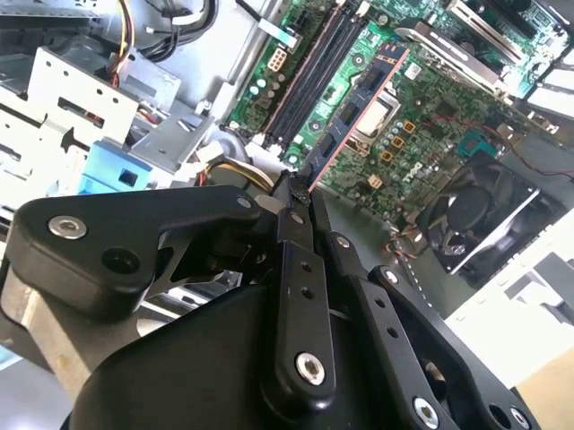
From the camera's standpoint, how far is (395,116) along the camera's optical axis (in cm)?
36.5

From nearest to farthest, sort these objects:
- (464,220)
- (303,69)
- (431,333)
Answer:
(431,333) < (464,220) < (303,69)

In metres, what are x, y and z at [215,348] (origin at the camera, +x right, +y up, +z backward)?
(-0.013, -0.025, -0.066)

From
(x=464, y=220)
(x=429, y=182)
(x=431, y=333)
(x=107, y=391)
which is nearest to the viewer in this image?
(x=107, y=391)

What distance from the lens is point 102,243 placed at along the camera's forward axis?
0.070 meters

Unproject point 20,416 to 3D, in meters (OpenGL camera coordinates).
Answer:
(-0.273, -0.208, -0.362)

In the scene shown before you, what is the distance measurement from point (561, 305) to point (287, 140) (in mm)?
456

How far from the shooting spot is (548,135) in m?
0.307

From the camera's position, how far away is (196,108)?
0.358m

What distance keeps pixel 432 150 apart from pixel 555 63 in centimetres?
13.6

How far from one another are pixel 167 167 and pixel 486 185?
26.1cm

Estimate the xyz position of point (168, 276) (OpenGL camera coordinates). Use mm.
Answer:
(-31, -16, -94)

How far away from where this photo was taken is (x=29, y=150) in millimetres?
233

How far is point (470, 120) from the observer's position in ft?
1.209

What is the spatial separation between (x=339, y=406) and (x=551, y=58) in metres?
0.413

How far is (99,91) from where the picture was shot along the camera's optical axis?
215 millimetres

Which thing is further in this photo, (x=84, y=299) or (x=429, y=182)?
(x=429, y=182)

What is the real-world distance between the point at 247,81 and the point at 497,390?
1.109ft

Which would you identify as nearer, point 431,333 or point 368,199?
point 431,333

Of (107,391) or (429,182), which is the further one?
(429,182)

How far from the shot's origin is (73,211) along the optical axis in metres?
0.074

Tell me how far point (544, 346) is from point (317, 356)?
25.51 inches

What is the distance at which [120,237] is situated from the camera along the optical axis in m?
0.074
